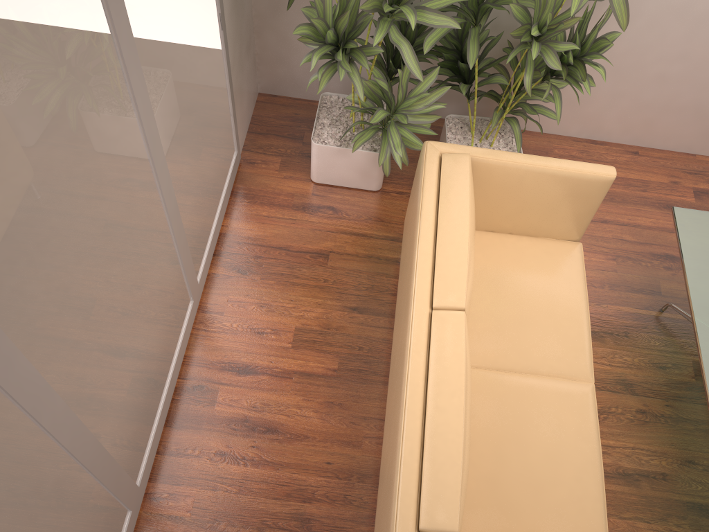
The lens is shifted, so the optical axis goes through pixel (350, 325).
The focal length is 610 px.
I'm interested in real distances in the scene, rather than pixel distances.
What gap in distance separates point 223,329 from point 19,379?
1607 millimetres

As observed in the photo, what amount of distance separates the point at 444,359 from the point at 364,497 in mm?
897

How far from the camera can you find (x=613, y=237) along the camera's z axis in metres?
3.55

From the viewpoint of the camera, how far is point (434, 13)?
242 cm

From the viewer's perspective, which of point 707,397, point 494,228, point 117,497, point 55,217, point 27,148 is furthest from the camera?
point 494,228

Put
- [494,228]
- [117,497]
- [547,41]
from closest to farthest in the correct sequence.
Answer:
[117,497], [547,41], [494,228]

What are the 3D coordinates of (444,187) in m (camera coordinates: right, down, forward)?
(0.40, -0.57, 2.55)

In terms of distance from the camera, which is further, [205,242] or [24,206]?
[205,242]

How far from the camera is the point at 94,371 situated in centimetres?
193

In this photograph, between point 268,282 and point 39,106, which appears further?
point 268,282

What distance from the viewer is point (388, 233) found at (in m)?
3.44

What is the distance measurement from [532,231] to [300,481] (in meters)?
1.62

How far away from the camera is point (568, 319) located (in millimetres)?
2735

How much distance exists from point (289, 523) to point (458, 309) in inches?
46.7

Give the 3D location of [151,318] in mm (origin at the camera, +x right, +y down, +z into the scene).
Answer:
(-786, -25, 2416)

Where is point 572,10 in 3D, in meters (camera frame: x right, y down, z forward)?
(0.84, -1.19, 2.30)

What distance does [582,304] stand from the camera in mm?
2786

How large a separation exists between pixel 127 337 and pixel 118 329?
100 millimetres

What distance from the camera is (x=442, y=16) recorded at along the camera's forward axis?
241 centimetres

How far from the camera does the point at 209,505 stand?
2643 mm

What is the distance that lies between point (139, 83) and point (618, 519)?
8.57ft

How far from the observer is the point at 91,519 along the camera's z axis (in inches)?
82.1

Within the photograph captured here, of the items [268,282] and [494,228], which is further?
[268,282]
